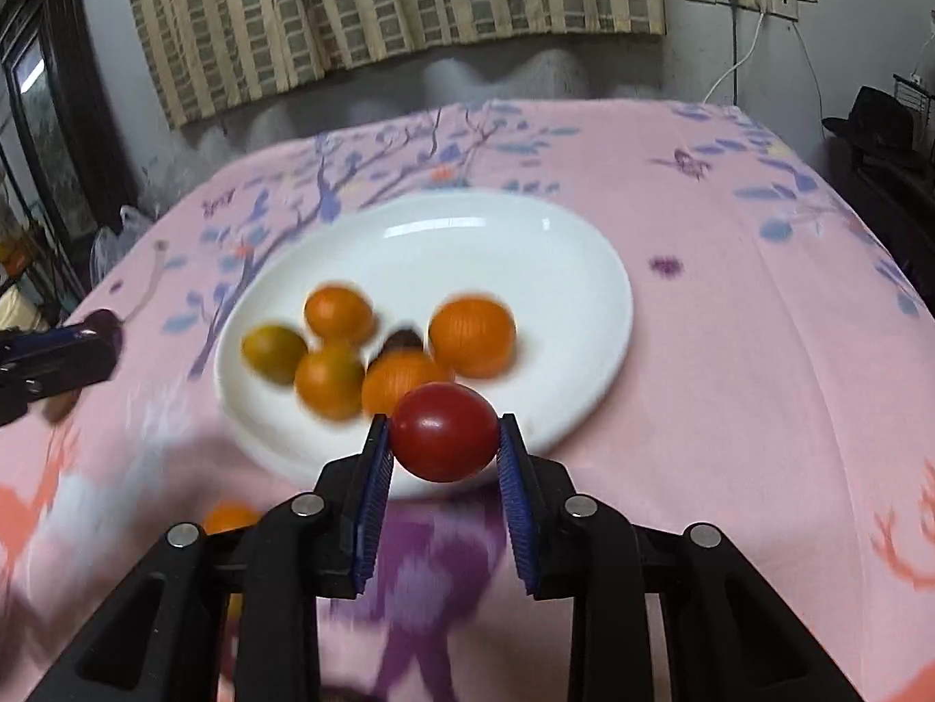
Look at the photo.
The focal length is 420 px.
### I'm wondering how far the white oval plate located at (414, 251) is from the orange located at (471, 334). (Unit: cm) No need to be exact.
Roughly 14 cm in a straight line.

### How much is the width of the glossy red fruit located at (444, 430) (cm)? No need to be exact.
Around 3 cm across.

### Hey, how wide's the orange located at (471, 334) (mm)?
43 mm, roughly.

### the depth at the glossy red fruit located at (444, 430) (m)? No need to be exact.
0.11 m from the camera.

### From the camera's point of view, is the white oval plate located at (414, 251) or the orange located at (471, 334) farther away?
Farther: the white oval plate

